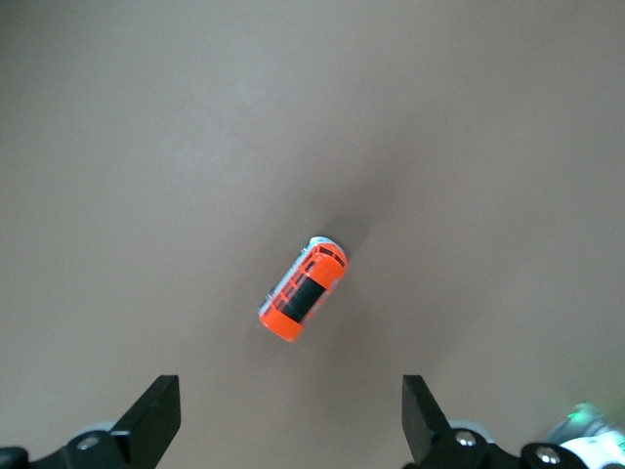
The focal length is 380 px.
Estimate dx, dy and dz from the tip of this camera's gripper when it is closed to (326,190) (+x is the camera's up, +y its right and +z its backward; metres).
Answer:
(0.120, 0.024, -0.287)

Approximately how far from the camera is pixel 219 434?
0.496m

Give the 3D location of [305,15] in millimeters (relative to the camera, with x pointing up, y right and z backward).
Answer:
(243, -11, -408)

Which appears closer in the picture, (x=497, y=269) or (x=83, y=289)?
(x=83, y=289)

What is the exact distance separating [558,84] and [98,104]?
0.537m

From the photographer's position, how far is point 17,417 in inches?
17.82

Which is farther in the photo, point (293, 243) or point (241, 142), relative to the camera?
point (293, 243)

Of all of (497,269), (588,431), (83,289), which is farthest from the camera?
(588,431)

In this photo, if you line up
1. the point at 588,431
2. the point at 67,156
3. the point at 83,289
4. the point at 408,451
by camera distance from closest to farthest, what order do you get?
the point at 67,156, the point at 83,289, the point at 408,451, the point at 588,431

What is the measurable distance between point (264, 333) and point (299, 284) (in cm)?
9.9

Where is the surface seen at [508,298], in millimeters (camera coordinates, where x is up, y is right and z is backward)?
(-82, 264, -515)

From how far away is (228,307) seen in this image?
463mm

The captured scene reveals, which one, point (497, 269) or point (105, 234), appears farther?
point (497, 269)

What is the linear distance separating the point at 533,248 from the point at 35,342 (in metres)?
0.633

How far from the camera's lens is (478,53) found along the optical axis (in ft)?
1.453

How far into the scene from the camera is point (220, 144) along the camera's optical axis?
0.423 metres

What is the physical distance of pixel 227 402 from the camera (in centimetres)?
48.8

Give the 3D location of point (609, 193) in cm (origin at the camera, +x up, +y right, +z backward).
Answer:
(6.0, 39.6, -50.5)

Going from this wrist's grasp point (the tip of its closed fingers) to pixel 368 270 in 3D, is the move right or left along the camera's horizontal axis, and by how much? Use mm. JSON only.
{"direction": "right", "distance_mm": 77}

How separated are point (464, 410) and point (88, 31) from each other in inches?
26.00

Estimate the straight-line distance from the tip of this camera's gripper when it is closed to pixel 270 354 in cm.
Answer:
33.4

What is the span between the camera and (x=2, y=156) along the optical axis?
15.53 inches

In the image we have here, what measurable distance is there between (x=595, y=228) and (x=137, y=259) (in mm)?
594

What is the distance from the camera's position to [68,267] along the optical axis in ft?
1.398

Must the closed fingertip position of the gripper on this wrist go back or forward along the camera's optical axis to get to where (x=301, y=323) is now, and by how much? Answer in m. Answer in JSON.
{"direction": "forward", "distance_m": 0.269}

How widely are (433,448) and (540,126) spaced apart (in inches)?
19.18

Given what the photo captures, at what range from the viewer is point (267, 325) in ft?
1.410
